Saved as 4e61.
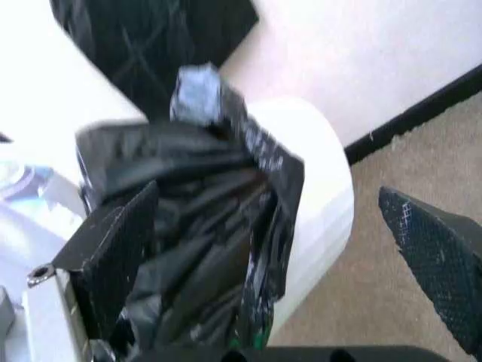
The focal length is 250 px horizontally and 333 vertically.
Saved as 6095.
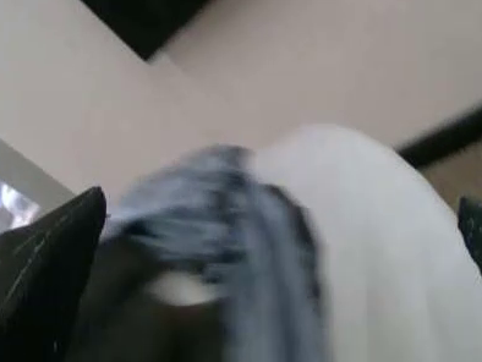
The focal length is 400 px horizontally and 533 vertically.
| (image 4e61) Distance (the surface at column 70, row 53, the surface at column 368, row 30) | 24.2 in |
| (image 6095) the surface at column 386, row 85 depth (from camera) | 22.4 in |
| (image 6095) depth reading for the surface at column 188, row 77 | 23.6 in |
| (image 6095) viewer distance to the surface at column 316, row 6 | 19.9 in |
